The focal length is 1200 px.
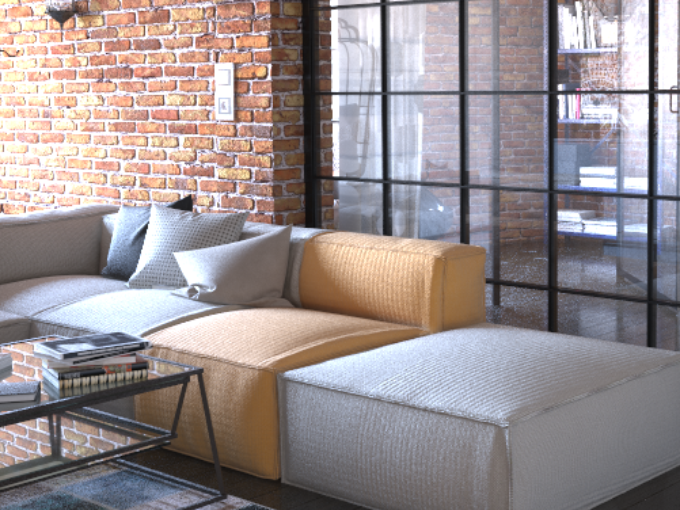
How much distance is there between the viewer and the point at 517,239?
4.66 meters

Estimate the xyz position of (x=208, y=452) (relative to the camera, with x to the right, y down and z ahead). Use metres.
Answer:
(-0.42, 0.63, 3.97)

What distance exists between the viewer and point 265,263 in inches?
183

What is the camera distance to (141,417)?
13.7ft

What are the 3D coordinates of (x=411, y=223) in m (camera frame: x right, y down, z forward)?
(0.30, -0.13, 5.04)

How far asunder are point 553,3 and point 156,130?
2226 millimetres

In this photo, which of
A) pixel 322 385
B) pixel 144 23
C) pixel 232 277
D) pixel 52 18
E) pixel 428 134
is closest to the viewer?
pixel 322 385

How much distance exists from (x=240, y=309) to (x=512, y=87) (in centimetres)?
134

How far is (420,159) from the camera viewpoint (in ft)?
16.3

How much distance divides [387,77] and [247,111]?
70 centimetres

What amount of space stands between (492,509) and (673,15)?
1.90 metres

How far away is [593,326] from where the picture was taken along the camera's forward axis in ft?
14.6

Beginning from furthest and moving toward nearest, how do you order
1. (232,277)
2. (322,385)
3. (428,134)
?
(428,134)
(232,277)
(322,385)

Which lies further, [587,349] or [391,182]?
[391,182]

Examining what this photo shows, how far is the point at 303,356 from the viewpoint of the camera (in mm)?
3864

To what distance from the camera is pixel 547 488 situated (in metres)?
3.26

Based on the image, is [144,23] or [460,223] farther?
[144,23]

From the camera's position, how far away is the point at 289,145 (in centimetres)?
536

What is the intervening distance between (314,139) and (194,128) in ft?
2.04

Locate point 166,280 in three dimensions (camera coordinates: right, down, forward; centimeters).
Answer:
(-69, 10, 489)

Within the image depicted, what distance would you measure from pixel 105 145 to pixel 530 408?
3.52m

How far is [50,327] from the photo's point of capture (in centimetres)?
456

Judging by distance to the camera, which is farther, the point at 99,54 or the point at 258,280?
the point at 99,54
